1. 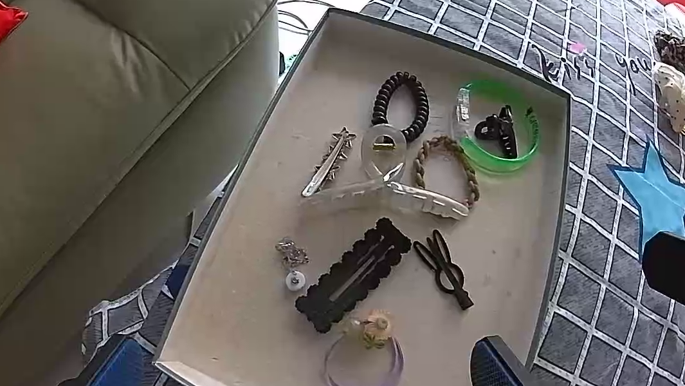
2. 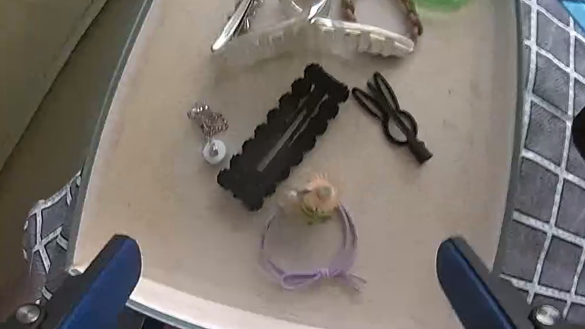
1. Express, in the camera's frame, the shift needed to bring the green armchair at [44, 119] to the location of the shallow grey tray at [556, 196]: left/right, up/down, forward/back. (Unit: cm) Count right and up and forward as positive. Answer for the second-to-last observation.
(51.6, -11.5, -17.8)
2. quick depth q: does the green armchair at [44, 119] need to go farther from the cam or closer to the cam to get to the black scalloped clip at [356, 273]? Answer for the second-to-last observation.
closer
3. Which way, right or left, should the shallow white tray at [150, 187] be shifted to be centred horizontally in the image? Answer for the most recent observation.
right
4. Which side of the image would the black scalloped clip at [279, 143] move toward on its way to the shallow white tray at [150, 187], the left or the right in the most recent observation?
left
